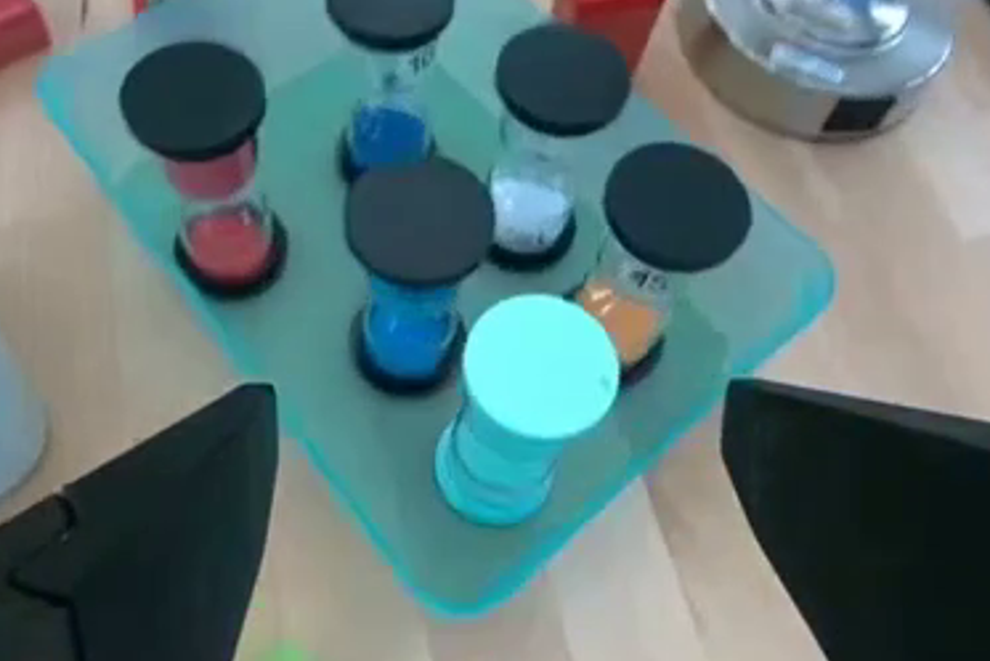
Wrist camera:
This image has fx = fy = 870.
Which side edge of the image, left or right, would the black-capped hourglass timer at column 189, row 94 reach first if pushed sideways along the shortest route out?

left

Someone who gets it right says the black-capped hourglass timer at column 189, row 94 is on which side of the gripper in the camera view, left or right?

left

